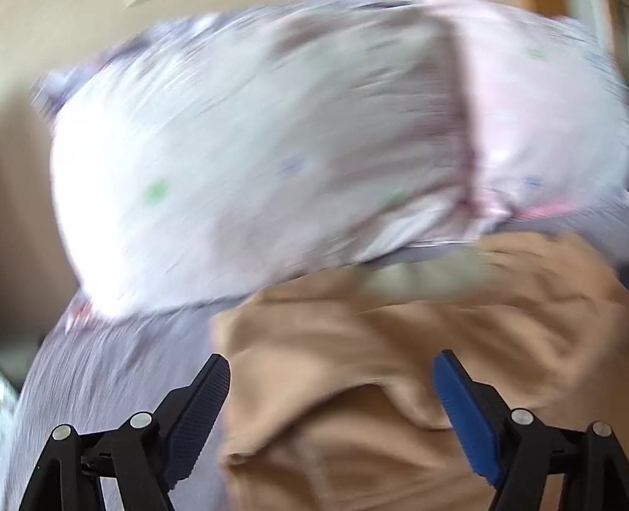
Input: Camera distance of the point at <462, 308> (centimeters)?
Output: Around 26.2 cm.
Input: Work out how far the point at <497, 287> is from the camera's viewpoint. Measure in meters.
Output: It's roughly 0.285 m from the lens.
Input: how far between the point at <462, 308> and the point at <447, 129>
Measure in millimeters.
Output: I'd say 226 mm.
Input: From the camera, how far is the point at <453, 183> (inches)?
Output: I'd estimate 14.4 in.
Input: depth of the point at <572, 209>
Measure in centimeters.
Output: About 40.1 cm.
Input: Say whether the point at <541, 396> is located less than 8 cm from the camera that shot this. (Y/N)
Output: N
